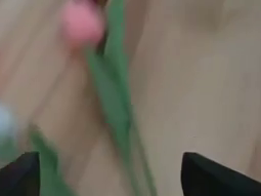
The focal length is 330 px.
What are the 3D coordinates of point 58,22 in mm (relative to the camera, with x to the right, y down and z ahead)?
(-68, -70, 308)

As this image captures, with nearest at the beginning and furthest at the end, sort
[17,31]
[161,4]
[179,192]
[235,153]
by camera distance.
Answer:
[179,192] → [235,153] → [17,31] → [161,4]

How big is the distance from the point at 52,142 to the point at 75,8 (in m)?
0.119

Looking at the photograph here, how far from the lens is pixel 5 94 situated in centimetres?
25.4

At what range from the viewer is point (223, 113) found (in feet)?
0.909

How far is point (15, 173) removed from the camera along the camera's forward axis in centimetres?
8.2

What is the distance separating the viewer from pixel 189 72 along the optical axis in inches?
11.70

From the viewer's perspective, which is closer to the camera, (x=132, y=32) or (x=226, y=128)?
(x=226, y=128)

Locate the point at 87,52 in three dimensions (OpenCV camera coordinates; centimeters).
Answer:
(-3.8, -3.9, 29.0)

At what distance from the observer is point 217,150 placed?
0.841 feet

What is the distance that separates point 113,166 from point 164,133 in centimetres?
4.9

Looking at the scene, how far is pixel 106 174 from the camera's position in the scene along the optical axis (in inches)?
9.08

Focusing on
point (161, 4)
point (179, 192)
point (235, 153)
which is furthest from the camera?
point (161, 4)

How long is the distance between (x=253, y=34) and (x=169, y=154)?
16.1cm

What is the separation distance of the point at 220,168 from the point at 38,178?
0.053 meters

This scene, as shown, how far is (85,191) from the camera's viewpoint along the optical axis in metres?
0.221

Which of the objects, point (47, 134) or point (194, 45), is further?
point (194, 45)

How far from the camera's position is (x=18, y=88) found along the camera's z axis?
0.852ft

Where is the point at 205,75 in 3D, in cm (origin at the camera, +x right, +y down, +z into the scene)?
(6.3, -1.9, 29.7)

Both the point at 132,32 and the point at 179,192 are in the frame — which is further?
the point at 132,32

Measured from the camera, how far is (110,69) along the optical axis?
28.4 centimetres

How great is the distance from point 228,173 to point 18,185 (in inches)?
2.17
